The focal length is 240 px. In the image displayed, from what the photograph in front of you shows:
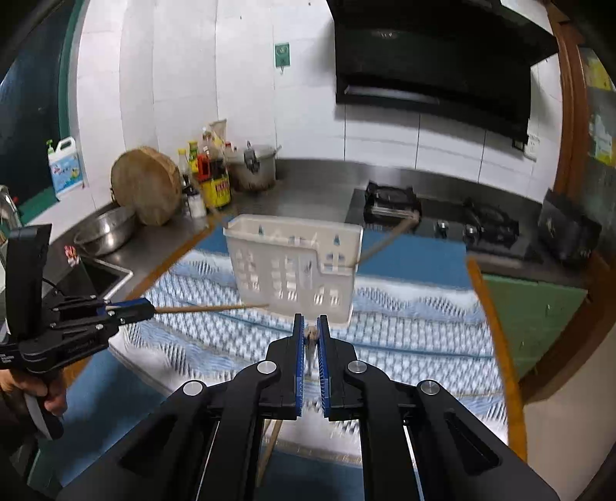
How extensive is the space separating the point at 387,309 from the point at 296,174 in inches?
34.51

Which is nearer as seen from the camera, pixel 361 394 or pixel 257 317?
pixel 361 394

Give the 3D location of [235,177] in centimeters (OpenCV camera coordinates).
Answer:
(-30.6, -36.2, 93.8)

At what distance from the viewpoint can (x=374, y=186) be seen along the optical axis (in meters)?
0.854

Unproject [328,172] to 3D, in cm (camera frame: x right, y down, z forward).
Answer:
(9.9, -41.3, 103.2)

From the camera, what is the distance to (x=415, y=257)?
49.2 cm

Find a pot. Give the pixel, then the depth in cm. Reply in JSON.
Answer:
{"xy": [253, 165], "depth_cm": 78.6}

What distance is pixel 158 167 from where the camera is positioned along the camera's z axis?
61.2 centimetres

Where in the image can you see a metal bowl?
(103, 231)

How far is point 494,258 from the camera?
554 mm

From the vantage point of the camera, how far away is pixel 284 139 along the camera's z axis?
1014 millimetres

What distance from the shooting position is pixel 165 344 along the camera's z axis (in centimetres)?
32.6

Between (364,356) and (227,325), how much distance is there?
22.1 centimetres

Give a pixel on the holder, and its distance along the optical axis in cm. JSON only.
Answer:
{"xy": [293, 269], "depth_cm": 31.6}

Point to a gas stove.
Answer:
(442, 220)

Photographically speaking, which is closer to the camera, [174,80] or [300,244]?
[300,244]

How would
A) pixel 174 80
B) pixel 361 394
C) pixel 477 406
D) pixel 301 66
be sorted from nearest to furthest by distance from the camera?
1. pixel 361 394
2. pixel 477 406
3. pixel 174 80
4. pixel 301 66

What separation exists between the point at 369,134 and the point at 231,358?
99.2 cm

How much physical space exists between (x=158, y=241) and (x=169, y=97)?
23.90 inches

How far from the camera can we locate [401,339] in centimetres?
32.8

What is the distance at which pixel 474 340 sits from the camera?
0.302 meters
